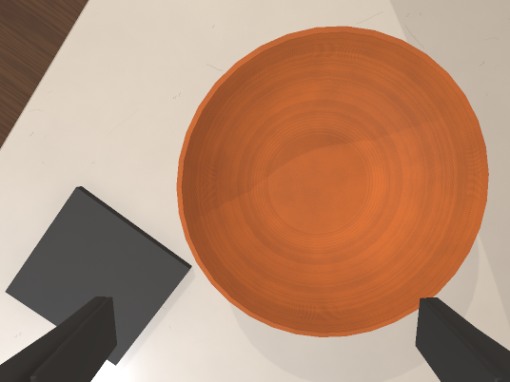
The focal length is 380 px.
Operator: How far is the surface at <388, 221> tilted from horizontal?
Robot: 36°
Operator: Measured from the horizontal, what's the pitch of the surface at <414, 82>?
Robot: 69°
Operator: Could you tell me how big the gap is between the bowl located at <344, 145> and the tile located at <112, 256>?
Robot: 44 mm
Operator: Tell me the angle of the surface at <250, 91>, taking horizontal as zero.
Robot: 58°
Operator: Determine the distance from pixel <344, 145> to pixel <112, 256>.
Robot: 195 mm
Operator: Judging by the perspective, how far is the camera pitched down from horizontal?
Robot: 84°
